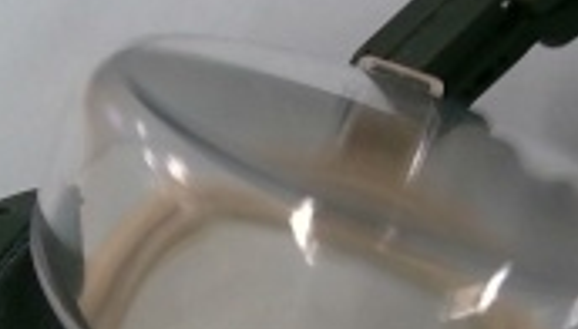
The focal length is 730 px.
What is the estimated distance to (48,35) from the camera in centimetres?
26.7

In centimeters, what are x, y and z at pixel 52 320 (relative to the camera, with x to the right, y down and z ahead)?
(-2.9, 2.0, 9.0)

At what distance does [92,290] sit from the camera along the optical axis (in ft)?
0.312

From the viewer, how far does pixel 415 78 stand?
161mm

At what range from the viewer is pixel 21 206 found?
0.310ft

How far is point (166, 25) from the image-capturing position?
27.9 cm

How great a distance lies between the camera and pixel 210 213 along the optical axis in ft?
0.347

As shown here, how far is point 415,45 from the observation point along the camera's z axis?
0.164 meters

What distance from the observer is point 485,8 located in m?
0.158

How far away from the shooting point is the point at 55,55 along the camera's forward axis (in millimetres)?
262
